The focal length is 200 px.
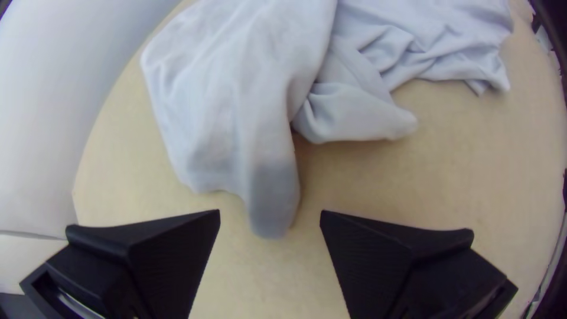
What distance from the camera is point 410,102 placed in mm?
128

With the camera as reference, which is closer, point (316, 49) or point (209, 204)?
point (316, 49)

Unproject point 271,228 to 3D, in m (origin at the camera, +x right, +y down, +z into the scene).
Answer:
(0.002, 0.046, 0.140)

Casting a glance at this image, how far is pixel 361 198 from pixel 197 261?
110mm

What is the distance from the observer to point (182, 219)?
0.075 m

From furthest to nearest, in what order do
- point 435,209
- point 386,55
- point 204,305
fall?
point 204,305
point 386,55
point 435,209

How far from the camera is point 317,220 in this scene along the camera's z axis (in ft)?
0.451

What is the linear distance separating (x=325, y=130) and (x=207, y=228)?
0.083 m

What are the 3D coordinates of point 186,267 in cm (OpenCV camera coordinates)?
(-3.4, 4.3, 7.2)

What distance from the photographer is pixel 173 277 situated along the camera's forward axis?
0.061 m

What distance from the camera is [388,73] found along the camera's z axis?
13.3cm

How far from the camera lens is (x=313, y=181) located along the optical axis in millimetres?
143

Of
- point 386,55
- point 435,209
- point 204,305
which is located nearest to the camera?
point 435,209

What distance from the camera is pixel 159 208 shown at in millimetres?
188

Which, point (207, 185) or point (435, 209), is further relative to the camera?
point (207, 185)

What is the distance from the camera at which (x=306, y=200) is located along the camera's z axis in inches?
5.61

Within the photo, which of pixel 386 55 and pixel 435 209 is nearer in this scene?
pixel 435 209

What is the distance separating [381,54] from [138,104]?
300 millimetres

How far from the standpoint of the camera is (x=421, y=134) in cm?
12.2

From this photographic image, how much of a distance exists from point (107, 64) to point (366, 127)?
546 millimetres

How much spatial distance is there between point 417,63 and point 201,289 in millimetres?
282

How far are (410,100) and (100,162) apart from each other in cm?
42.1

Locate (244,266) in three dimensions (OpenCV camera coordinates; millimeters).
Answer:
(-20, 82, 148)
